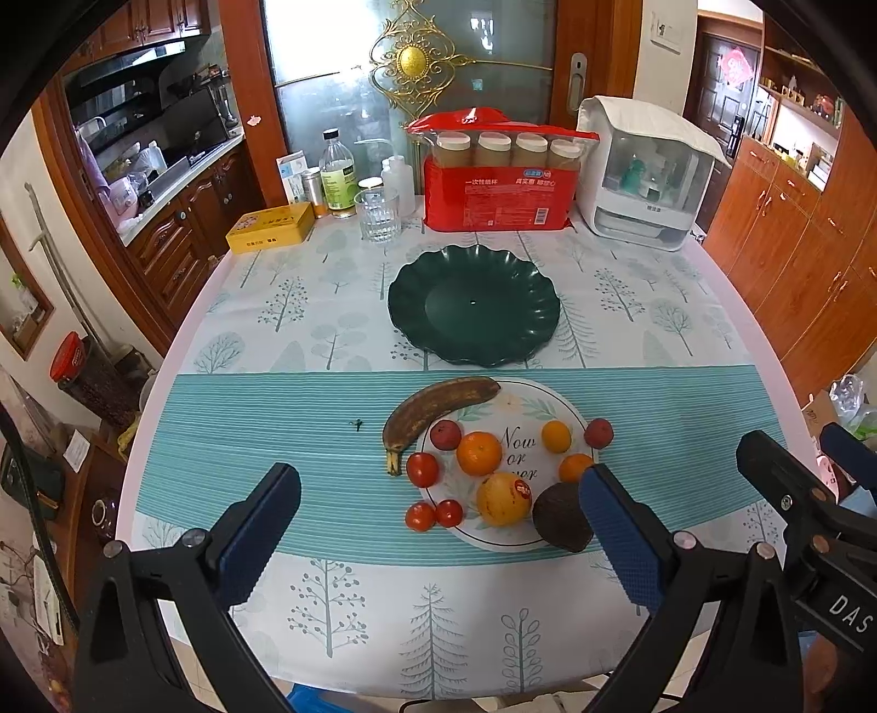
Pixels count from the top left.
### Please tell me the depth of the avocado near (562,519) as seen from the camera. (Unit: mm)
263mm

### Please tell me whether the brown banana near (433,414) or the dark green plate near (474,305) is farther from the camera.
the dark green plate

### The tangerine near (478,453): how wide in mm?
46mm

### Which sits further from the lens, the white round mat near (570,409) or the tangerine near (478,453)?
the white round mat

